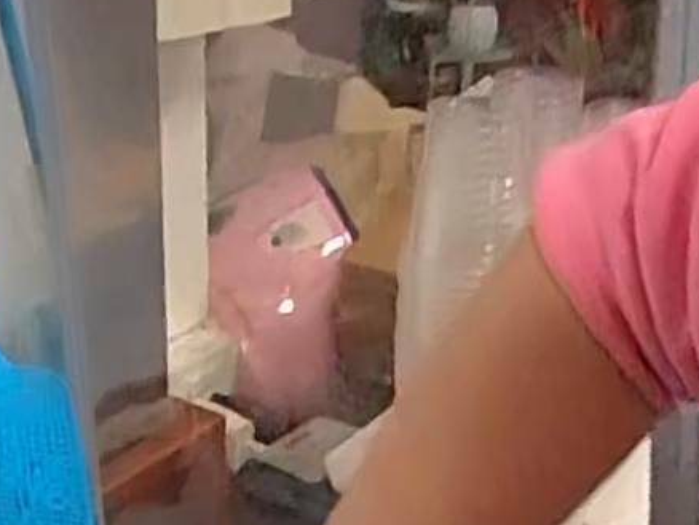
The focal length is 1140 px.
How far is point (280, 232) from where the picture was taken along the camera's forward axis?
43.74 inches

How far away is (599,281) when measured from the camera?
1.243 ft

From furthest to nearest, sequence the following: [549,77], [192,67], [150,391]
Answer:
[192,67] > [150,391] > [549,77]

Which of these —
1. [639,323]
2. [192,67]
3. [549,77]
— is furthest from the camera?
[192,67]

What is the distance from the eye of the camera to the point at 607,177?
376 mm

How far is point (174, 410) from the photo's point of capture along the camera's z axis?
2.941 feet

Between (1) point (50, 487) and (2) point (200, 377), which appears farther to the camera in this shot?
(2) point (200, 377)

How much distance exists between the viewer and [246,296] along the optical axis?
1.075 metres

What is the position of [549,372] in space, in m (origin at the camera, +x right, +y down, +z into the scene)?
(0.067, 0.037, 0.385)

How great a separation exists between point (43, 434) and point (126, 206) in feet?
1.749

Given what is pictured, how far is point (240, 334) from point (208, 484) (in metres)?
0.213

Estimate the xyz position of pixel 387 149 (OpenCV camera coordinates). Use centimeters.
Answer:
(4.8, -14.6, 148.1)

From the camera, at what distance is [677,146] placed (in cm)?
36.0

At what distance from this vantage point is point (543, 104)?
692 millimetres

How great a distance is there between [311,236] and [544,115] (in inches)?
18.50

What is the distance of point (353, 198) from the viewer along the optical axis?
148.9 centimetres

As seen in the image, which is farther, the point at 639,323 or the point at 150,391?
the point at 150,391

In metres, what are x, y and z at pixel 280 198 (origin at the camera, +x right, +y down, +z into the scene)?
(-0.070, -0.064, 1.150)

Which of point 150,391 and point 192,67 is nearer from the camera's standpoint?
point 150,391

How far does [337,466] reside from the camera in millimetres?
685

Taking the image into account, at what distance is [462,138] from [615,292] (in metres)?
0.311

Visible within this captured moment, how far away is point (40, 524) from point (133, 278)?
0.515 meters

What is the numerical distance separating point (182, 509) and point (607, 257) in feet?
1.840
